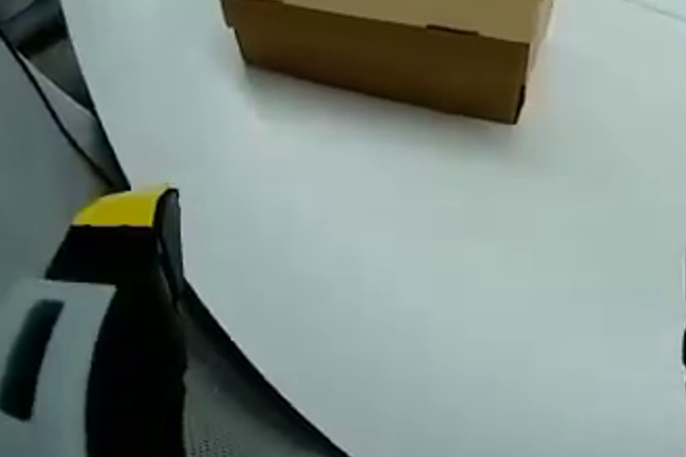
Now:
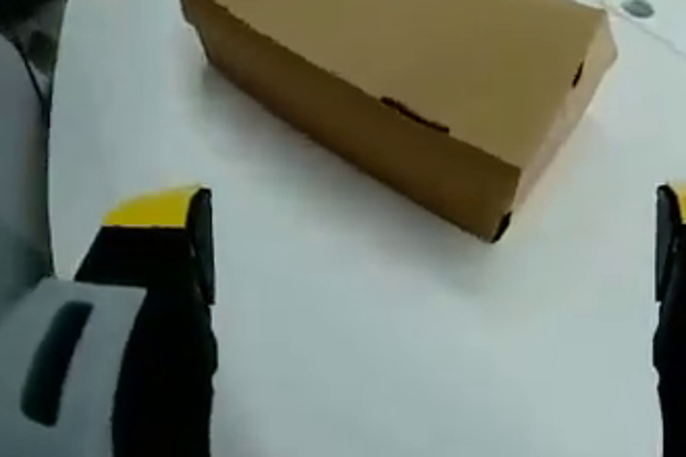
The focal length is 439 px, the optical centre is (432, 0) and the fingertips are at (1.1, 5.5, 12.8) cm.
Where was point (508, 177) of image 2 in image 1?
[521, 58]
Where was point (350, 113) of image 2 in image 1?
[392, 52]
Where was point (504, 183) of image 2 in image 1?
[519, 64]
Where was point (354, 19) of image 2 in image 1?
out of view
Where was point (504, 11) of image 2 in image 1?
out of view
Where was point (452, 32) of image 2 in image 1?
out of view
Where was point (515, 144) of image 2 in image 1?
[521, 32]
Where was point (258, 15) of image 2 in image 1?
out of view
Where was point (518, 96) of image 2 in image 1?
[510, 11]
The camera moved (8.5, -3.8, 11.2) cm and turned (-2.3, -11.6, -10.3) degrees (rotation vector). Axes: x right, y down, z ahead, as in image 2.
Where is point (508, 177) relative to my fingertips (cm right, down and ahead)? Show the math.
Match in image 1: (521, 58)
Lens distortion: too large to triangulate
Depth by eye ~ 19.1 cm
Right of the camera ~ 3.5 cm
Down from the camera ~ 8.3 cm
From the fingertips = (right, down, depth) - fingertips = (3.5, 8.3, 19.1) - (1.1, 5.5, 12.8) = (2.4, 2.8, 6.3) cm
Would closing now pinch that exact spot? no
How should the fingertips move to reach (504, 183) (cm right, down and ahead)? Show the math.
Match in image 1: (519, 64)
Lens distortion: too large to triangulate
Depth by eye ~ 19.5 cm
Right of the camera ~ 3.4 cm
Down from the camera ~ 8.8 cm
From the fingertips = (right, down, depth) - fingertips = (3.4, 8.8, 19.5) - (1.1, 5.5, 12.8) = (2.3, 3.3, 6.7) cm
Would closing now pinch that exact spot? no
